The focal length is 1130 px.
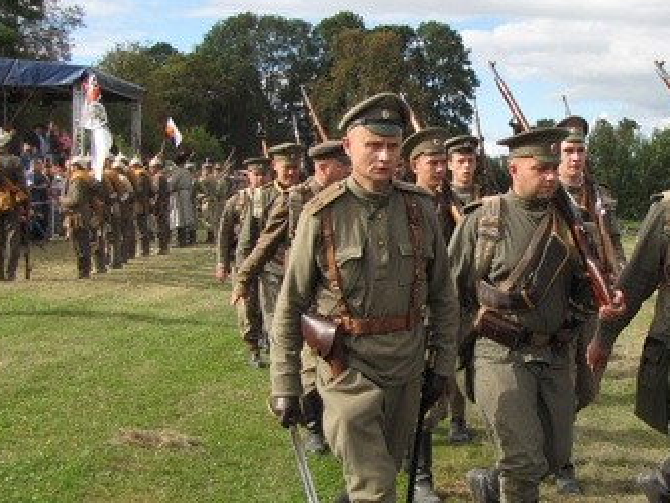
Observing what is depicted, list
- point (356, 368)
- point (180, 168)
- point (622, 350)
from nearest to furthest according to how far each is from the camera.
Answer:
1. point (356, 368)
2. point (622, 350)
3. point (180, 168)

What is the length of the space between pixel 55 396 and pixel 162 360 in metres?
2.04

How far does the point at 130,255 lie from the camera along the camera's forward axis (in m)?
24.2

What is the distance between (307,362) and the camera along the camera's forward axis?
18.4 feet

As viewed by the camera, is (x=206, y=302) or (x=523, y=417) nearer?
(x=523, y=417)

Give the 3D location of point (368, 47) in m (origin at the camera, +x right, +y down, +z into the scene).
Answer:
(1.70, -10.15, 56.59)

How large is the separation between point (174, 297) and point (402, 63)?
4139 cm

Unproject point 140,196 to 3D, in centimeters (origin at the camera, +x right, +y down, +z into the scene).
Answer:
(-412, -115, 2461)

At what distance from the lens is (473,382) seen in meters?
6.22

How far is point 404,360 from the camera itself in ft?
17.5

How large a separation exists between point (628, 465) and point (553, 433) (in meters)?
2.60

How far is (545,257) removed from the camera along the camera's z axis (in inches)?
235

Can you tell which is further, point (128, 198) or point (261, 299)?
point (128, 198)

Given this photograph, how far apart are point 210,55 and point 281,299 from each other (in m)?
75.1

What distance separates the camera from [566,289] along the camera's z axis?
605 centimetres

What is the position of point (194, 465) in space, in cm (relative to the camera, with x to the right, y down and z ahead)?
(-98, 151, 804)

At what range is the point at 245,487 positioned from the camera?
7561 millimetres

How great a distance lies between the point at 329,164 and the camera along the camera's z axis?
28.5ft

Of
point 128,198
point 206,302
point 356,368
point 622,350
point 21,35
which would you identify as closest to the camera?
point 356,368

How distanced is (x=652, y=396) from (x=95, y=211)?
15.9 m

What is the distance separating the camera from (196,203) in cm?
3120

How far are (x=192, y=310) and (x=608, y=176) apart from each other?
160 feet

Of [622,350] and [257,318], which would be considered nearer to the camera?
[257,318]
